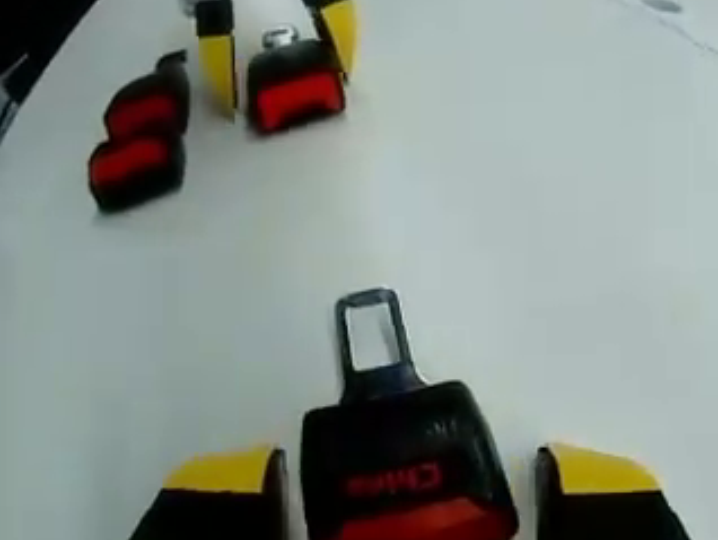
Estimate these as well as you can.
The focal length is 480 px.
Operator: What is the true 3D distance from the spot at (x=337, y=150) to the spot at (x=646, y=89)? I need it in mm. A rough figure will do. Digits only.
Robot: 193
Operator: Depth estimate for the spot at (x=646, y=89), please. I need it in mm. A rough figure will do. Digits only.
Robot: 239
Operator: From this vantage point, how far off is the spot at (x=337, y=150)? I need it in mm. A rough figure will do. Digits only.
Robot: 239
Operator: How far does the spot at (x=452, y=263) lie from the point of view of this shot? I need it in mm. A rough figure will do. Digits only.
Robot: 178
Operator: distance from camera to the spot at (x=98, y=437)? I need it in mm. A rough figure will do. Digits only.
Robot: 152
